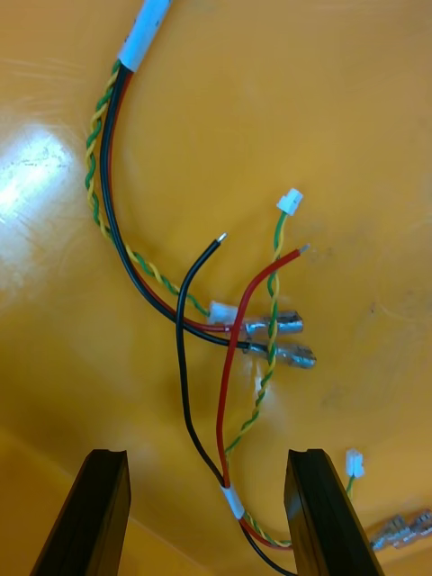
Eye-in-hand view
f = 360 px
What's the depth to point x=208, y=382? (in inches) Just the number.
4.6
Point x=344, y=237 and point x=208, y=382: distance? (in inches) Just the number.
2.4
please estimate depth for point x=344, y=237
(in inches) Just the number.
3.7
